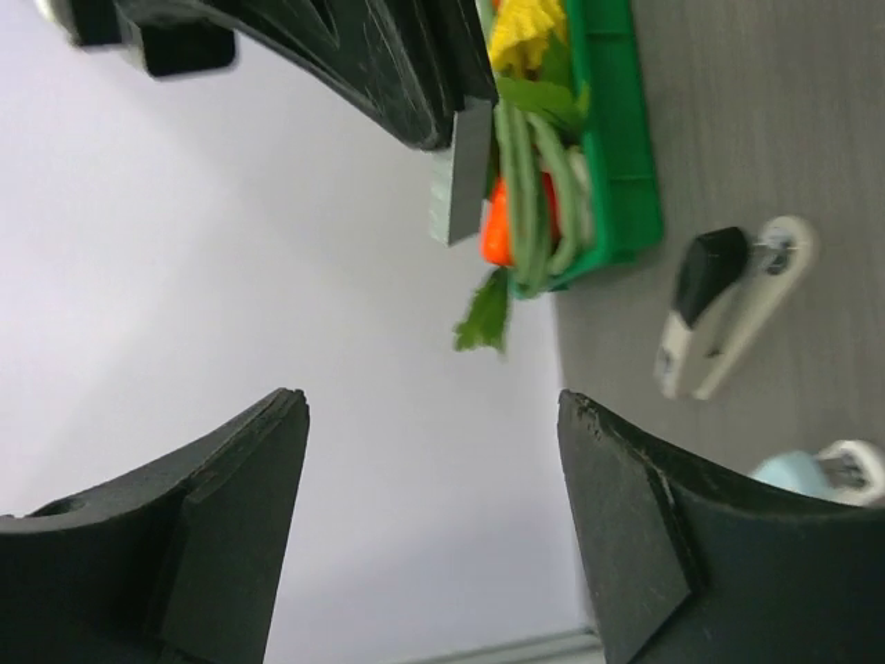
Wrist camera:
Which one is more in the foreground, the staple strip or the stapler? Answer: the staple strip
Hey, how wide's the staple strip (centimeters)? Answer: 1.4cm
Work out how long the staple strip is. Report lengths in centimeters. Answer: 3.4cm
